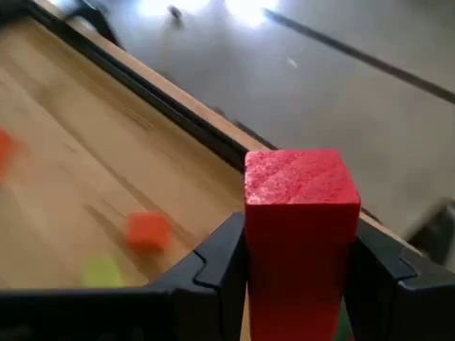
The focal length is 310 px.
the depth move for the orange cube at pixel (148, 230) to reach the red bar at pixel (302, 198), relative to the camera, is closer
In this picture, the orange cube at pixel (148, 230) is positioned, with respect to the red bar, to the left.
